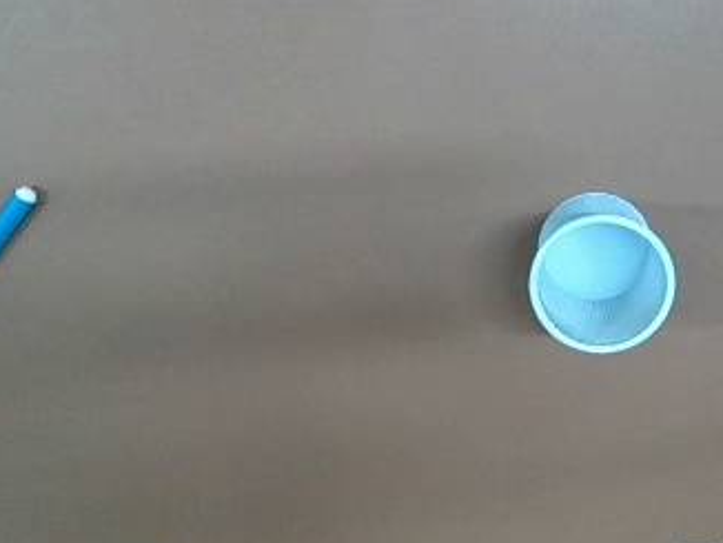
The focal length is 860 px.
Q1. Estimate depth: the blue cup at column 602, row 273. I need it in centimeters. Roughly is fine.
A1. From the look of it, the blue cup at column 602, row 273 is 61 cm from the camera.

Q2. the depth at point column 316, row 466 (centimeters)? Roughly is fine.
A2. From the lens, point column 316, row 466 is about 70 cm away.

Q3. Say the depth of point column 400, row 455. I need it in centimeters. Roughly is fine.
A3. The distance between the lens and point column 400, row 455 is 69 cm.

